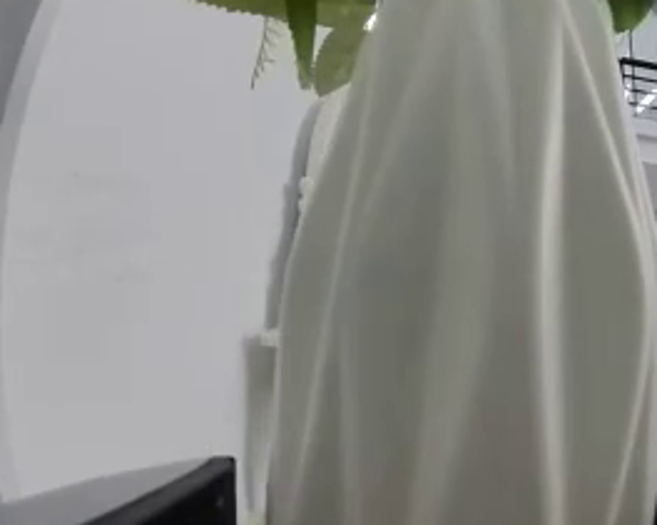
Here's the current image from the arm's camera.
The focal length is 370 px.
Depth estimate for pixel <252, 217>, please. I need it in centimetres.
100cm
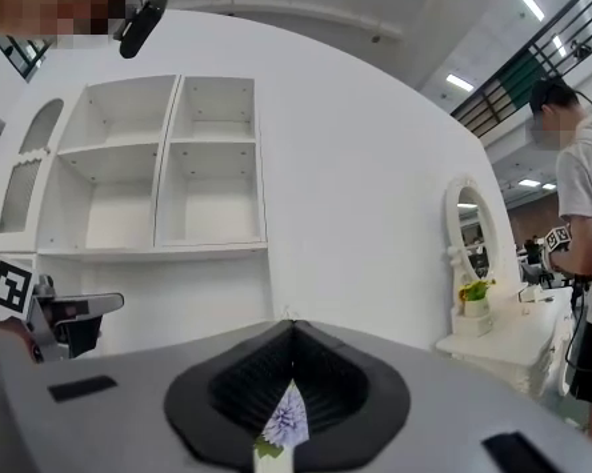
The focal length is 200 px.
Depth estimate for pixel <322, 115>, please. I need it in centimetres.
96cm
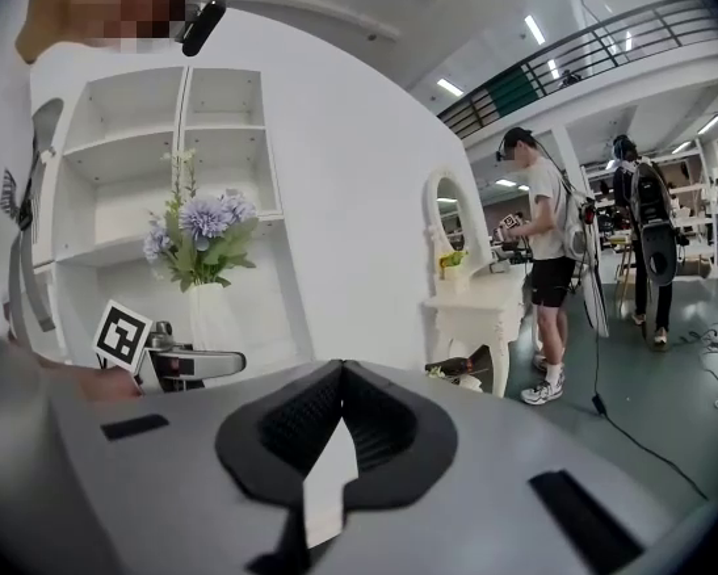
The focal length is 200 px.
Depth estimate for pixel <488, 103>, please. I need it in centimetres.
256cm
